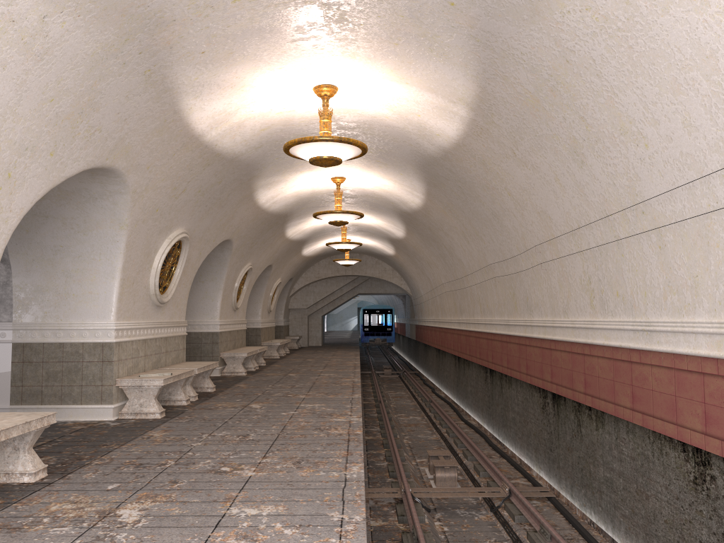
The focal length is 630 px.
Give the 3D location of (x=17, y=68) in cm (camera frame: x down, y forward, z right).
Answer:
(-144, 446, -245)

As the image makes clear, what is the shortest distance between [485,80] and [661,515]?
4.23 meters

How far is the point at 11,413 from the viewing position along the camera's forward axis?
16.6 ft

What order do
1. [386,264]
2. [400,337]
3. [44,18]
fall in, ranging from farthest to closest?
[400,337] → [386,264] → [44,18]

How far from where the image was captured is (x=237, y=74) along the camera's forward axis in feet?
21.8

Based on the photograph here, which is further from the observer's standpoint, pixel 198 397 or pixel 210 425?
pixel 198 397

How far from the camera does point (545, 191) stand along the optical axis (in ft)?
22.8

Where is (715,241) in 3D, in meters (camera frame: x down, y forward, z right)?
(-0.20, 4.25, 2.39)

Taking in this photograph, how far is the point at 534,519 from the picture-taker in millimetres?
6699

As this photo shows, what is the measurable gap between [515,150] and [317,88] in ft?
7.94

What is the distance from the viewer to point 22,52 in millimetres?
4387

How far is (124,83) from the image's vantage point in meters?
5.61

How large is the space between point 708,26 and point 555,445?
6.08m

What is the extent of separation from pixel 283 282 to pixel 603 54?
63.3 feet

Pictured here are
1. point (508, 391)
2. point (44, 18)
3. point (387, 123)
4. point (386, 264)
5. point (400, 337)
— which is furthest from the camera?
point (400, 337)

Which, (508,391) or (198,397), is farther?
(508,391)

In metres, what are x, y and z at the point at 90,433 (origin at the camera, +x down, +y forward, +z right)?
(1.79, 6.94, -3.00)

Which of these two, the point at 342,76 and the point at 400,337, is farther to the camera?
the point at 400,337

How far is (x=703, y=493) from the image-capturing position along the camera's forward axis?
15.5 ft

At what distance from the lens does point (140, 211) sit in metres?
7.85

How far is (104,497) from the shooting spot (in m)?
4.45

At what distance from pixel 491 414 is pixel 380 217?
6.19 meters

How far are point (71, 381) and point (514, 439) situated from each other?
6856 mm
